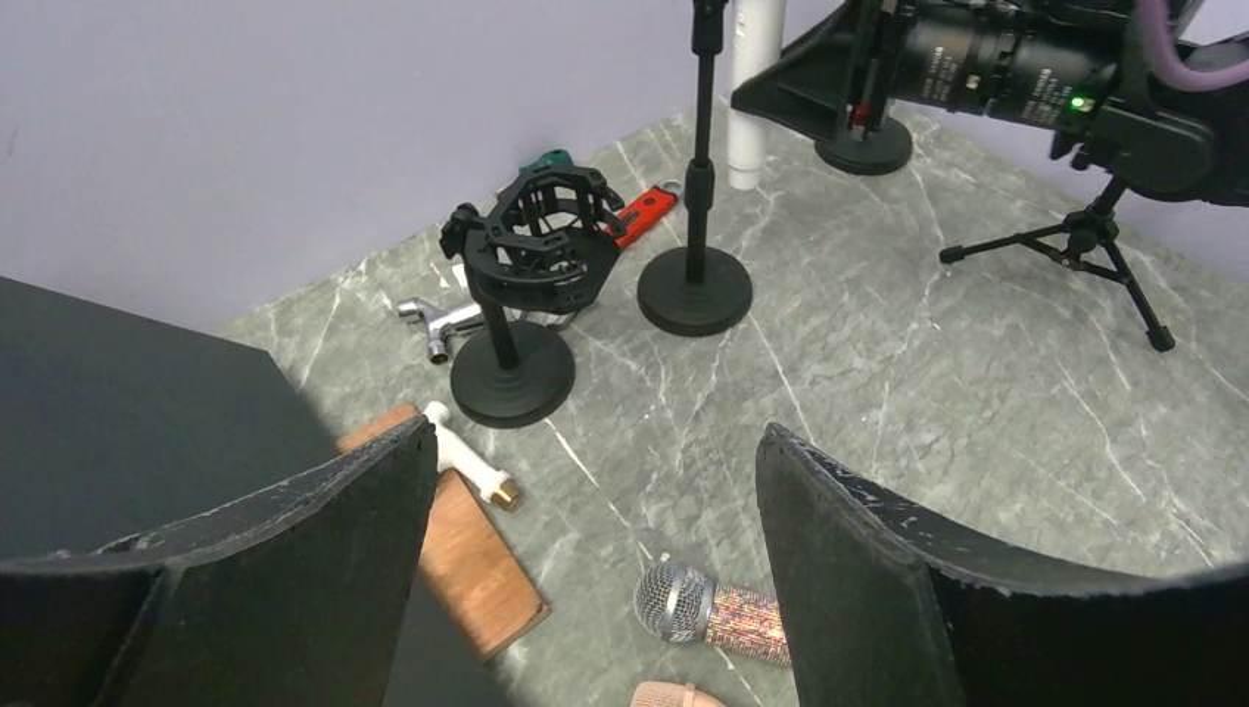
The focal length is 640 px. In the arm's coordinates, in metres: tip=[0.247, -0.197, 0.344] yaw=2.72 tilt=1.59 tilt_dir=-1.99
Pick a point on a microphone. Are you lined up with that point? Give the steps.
Microphone: pixel (687, 610)
Going straight down, the gripper lands: below the image
Offset right in the image ≈ 0.033 m
Offset up in the image ≈ 0.053 m
Image right, in the arm's axes = (cos(yaw), sin(yaw)) = (cos(2.72), sin(2.72)) = (-0.912, 0.409)
Image up, in the arm's axes = (-sin(yaw), cos(yaw)) = (-0.409, -0.912)
Move = offset right * image right + offset up * image up = 0.033 * (-0.912, 0.409) + 0.053 * (-0.409, -0.912) = (-0.052, -0.035) m
New position = tip + move = (0.247, -0.197) + (-0.052, -0.035) = (0.195, -0.232) m
Distance to move = sqrt((-0.052)^2 + (-0.035)^2) = 0.063 m
Lined up (within 0.02 m)? 0.063 >= 0.02, so no
